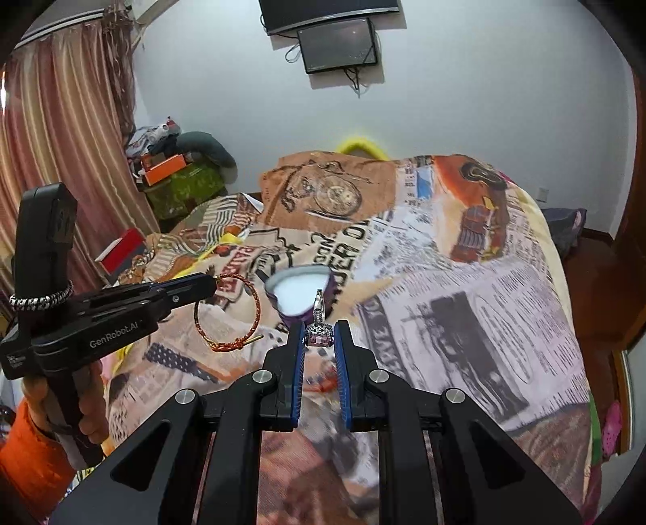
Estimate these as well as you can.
So how far away from us is pixel [370, 113] in this picture? Report lengths in millimetres.
Answer:
~1158 mm
what's the real distance pixel [306, 110] to pixel [470, 322]
Report lengths in millimetres.
Answer:
~1420 mm
What depth does the camera see pixel [439, 351] at? Report lengths in millimetres.
Answer:
~219 mm
Is pixel [306, 110] or is pixel [361, 202] the farther one from the camera?
Answer:
pixel [306, 110]
Pixel [520, 210] and pixel [273, 200]: which of them is farther from the lens?
Answer:
pixel [273, 200]
Depth of pixel [470, 322] from the viewer? Report lengths in millimetres.
Answer:
~241 mm
Pixel [370, 113] from pixel [361, 202], distance? Report lengths in millimetres.
Answer:
~870 mm
Roughly how far is pixel [520, 210] from pixel [273, 200] in the actual scene? Report lengths in millimetres.
Answer:
~623 mm
